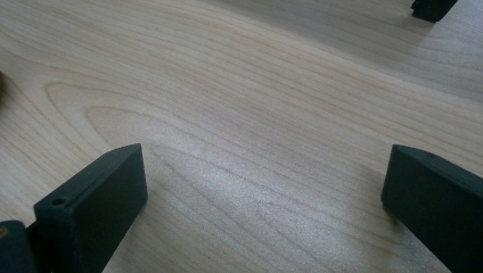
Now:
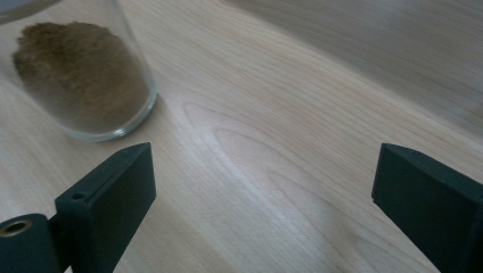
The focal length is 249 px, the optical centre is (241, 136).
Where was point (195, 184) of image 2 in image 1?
hidden
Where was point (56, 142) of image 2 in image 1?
out of view
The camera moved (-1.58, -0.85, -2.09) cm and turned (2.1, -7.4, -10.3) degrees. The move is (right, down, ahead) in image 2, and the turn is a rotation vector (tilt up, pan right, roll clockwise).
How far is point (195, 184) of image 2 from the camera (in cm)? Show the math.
Same point in image 1: hidden, so can't triangulate
Estimated depth ~ 10.3 cm
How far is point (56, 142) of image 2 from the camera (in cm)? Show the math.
Same point in image 1: out of view, so can't triangulate
Estimated depth ~ 11.6 cm
